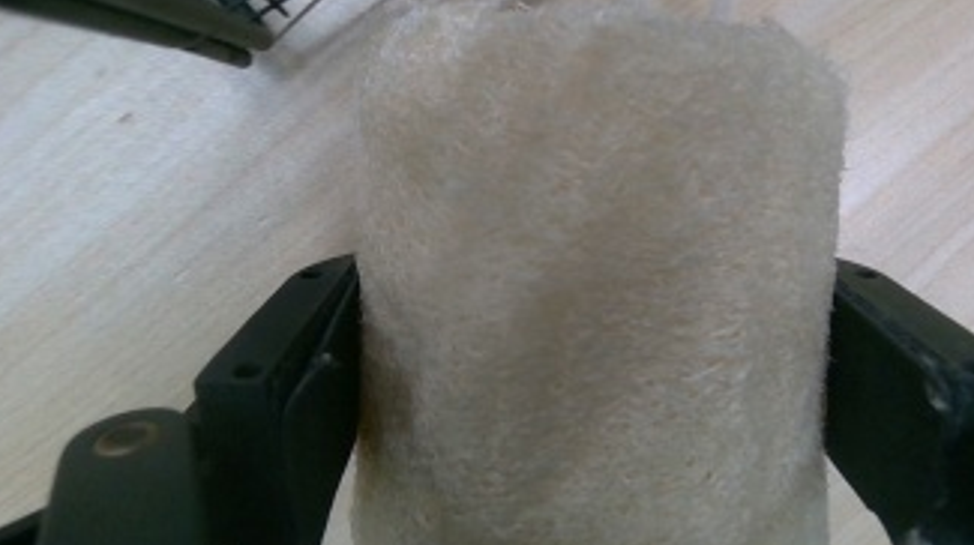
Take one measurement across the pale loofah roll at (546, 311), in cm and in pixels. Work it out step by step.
True size ≈ 5.7 cm
Edges: (363, 309), (824, 315)
Size in pixels = √((824 - 363)² + (315 - 309)²) = 461 px
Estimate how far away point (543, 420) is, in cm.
7.2
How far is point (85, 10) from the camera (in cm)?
4.4
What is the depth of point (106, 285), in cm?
11.5
